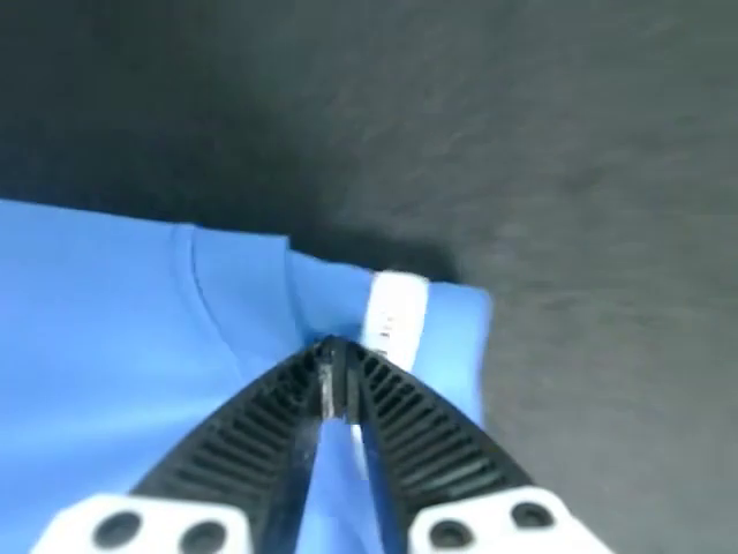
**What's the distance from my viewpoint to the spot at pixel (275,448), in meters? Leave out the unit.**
0.093

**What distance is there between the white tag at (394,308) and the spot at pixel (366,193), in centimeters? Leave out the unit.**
3.1

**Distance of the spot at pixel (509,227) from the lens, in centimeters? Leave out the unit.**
14.0

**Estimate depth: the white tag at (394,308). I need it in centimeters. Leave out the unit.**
13.0

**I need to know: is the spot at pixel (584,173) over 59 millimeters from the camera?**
yes

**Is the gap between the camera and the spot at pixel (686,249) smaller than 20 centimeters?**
yes

